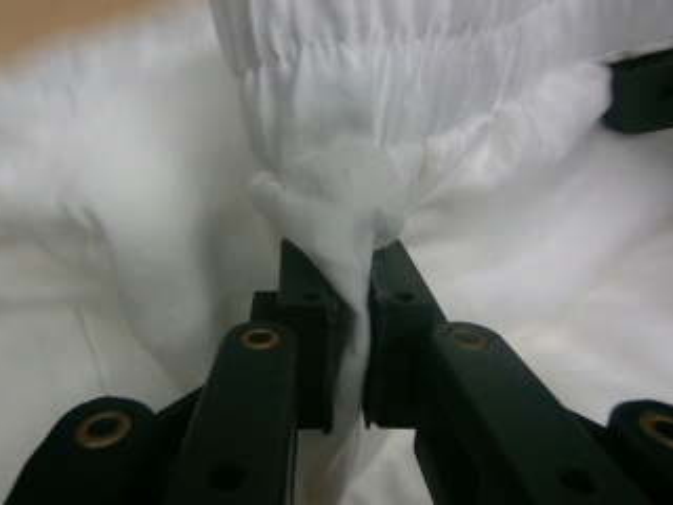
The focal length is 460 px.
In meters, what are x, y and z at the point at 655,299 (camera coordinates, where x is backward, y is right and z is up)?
(-0.155, 0.101, -0.015)

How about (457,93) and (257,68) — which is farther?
(457,93)

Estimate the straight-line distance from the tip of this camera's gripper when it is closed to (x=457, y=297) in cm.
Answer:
4.8

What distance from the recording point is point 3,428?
11.9cm

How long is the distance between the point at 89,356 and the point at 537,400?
0.343ft

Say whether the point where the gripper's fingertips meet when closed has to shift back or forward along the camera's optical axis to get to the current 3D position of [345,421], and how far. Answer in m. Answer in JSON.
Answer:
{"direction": "back", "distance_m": 0.026}

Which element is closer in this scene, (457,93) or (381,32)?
(381,32)

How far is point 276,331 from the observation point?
74 millimetres

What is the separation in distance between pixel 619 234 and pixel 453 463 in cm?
13.3

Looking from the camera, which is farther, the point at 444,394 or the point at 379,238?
the point at 379,238

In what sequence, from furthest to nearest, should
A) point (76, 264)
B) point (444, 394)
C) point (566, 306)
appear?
point (566, 306)
point (76, 264)
point (444, 394)

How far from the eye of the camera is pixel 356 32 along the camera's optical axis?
0.318 feet

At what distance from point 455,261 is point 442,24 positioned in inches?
2.70

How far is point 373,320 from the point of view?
3.29 inches

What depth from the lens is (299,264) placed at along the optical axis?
0.302 ft

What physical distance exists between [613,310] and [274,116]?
5.04 inches

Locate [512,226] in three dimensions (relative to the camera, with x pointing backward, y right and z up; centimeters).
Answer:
(-15.5, 5.7, 0.9)

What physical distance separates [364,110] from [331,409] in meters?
0.061

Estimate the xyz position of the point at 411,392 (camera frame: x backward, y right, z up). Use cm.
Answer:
(-8.2, 1.3, -2.5)

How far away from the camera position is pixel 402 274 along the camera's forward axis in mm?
88

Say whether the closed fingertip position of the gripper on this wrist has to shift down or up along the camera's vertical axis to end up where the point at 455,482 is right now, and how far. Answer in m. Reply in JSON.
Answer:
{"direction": "down", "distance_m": 0.027}

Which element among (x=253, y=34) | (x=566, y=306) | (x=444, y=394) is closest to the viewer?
(x=444, y=394)

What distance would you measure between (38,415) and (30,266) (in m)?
0.043

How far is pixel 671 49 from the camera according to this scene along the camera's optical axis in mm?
143

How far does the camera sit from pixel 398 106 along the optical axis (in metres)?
0.112

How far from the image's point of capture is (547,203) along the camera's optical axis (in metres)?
0.160

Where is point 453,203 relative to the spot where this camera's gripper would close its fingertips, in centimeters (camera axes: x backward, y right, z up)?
(-2.4, 3.4, 2.1)
